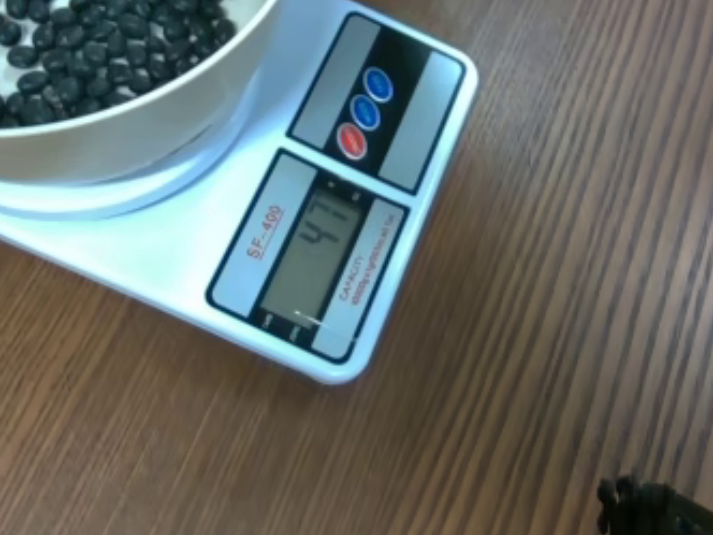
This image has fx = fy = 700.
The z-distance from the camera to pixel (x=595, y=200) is 30.1 centimetres.
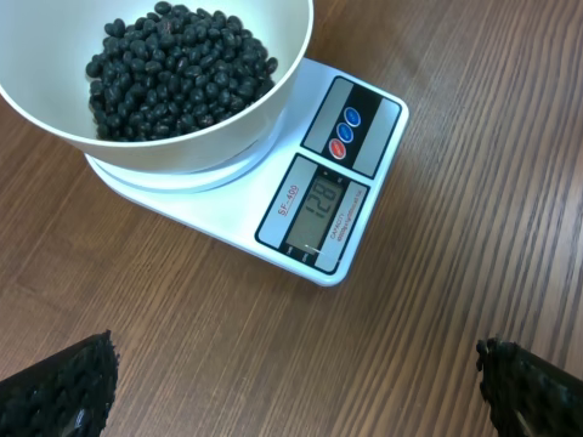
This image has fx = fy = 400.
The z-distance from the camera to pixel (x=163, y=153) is 18.6 centimetres.
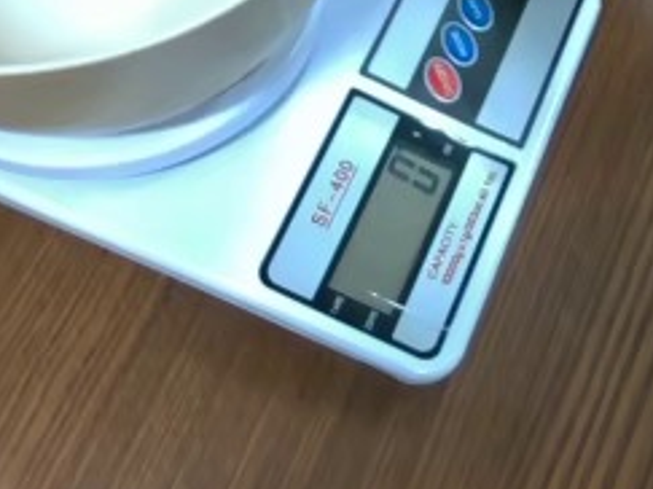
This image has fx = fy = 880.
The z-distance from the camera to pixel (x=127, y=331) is 26.7 centimetres.
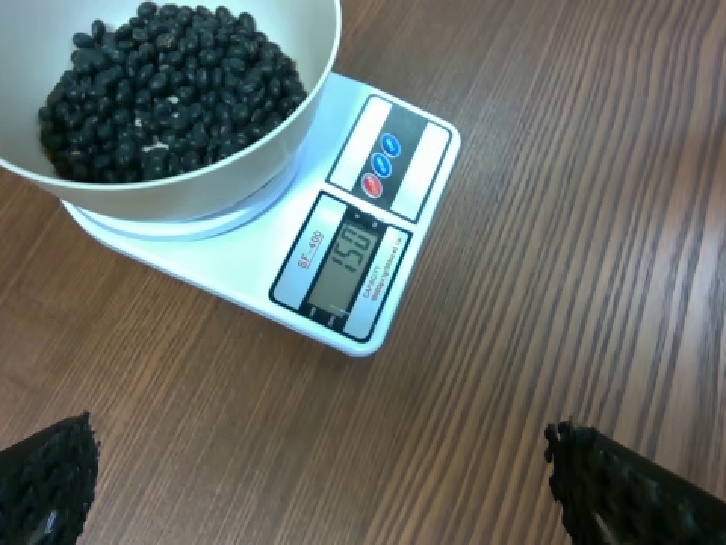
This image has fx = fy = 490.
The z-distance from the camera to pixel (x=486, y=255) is 28.9 centimetres.
